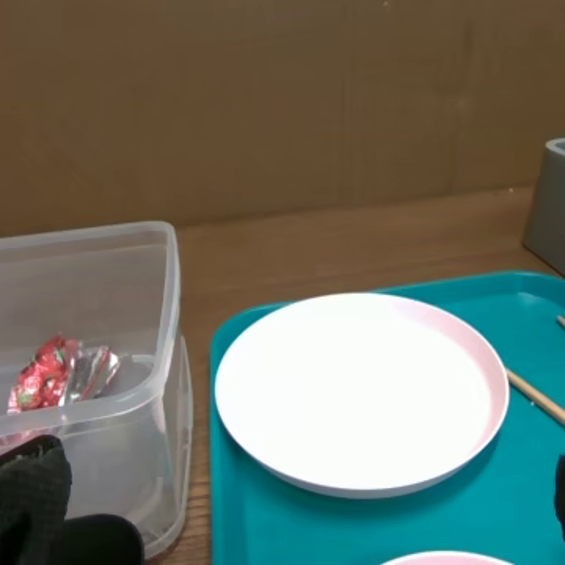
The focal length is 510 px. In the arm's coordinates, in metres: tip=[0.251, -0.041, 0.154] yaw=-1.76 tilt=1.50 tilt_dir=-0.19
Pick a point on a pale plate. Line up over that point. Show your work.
Pale plate: pixel (361, 393)
Where the gripper would land: below the image
Gap right in the image ≈ 0.027 m
Gap up in the image ≈ 0.190 m
Image right, in the arm's axes = (cos(yaw), sin(yaw)) = (cos(-1.76), sin(-1.76)) = (-0.188, -0.982)
Image up, in the arm's axes = (-sin(yaw), cos(yaw)) = (0.982, -0.188)
Move = gap right * image right + gap up * image up = 0.027 * (-0.188, -0.982) + 0.190 * (0.982, -0.188) = (0.182, -0.062) m
Goal = tip + move = (0.251, -0.041) + (0.182, -0.062) = (0.433, -0.103) m
Distance to move = sqrt(0.182^2 + (-0.062)^2) = 0.192 m
Lined up before the move (within 0.02 m)? 0.192 >= 0.02, so no
